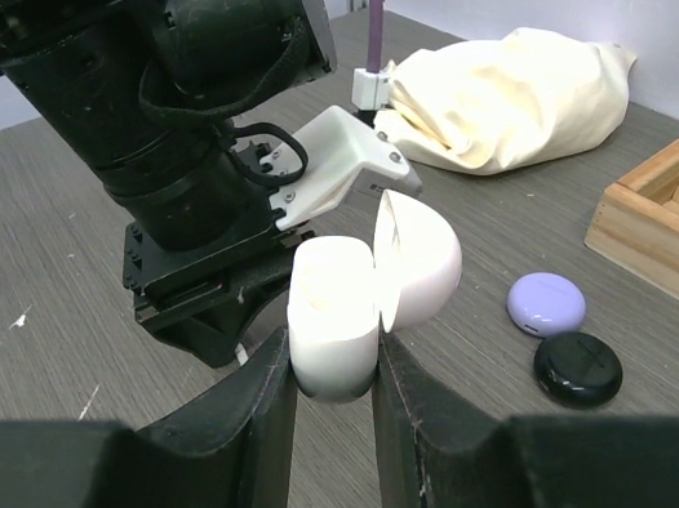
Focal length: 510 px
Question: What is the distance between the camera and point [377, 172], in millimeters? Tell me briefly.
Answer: Maybe 242 mm.

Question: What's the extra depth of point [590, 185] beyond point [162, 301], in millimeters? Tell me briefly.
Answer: Point [590, 185] sits 192 mm further back.

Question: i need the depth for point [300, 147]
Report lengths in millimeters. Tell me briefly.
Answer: I'd estimate 255 mm.

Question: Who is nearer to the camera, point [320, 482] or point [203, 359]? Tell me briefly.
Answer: The closer one is point [320, 482].

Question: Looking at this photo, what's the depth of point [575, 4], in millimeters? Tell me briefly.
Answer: Point [575, 4] sits about 586 mm away.

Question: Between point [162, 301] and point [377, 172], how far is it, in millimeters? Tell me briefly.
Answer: Estimated: 123 mm.

